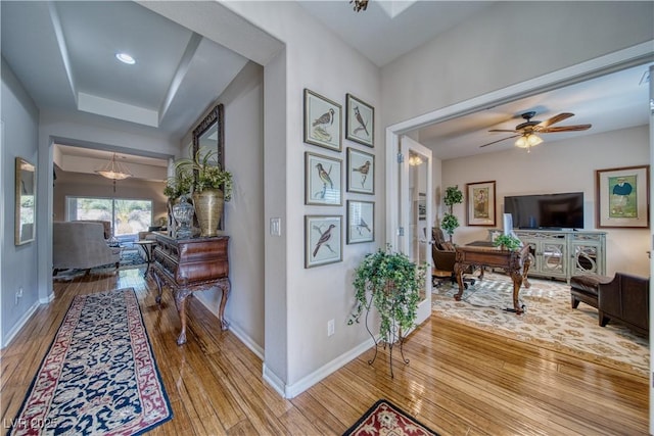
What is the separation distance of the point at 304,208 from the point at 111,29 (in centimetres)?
236

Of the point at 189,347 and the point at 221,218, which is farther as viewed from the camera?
the point at 221,218

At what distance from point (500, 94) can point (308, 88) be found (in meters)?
1.33

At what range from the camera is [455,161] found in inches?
236

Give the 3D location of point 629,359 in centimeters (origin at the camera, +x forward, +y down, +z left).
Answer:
(203, 120, -256)

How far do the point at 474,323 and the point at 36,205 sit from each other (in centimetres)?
570

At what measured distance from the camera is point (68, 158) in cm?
666

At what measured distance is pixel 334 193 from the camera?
1927 mm

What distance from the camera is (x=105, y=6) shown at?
1.86 meters

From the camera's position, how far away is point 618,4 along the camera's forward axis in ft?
4.14

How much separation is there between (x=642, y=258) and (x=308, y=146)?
5801mm

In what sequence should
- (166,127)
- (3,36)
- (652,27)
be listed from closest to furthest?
(652,27), (3,36), (166,127)

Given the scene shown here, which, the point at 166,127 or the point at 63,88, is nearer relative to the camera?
the point at 63,88

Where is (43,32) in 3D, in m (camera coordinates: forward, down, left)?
(1.87, -1.45, 2.21)

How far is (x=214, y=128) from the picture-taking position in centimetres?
295

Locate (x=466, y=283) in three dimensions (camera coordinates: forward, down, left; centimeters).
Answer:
(408, 111, -237)

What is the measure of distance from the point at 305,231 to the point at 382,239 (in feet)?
3.25

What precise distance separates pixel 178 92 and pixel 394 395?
139 inches

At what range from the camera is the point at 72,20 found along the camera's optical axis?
6.57 ft

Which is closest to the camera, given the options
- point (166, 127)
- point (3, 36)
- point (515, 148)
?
point (3, 36)

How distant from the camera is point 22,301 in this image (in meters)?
2.71

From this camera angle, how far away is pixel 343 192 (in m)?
2.02

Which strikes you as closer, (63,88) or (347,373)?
(347,373)
